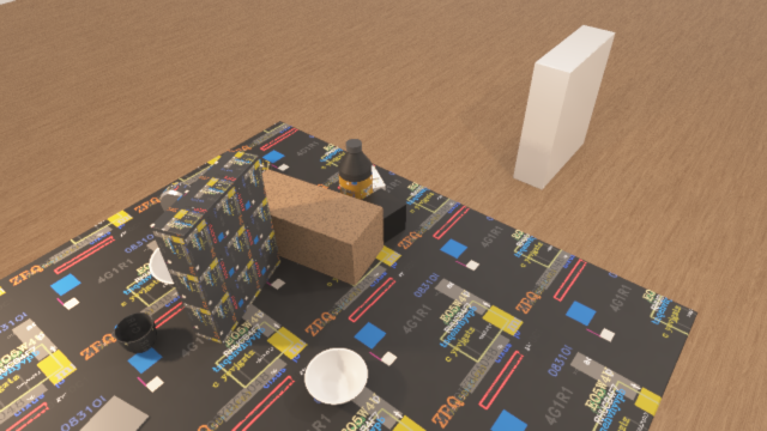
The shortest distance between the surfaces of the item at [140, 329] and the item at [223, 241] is 53 mm.
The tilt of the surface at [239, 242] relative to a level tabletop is 90°.
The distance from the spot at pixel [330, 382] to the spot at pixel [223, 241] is 262 mm.
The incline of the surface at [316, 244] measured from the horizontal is 90°.
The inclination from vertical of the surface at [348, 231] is 90°.
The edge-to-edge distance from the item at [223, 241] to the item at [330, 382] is 155 mm.
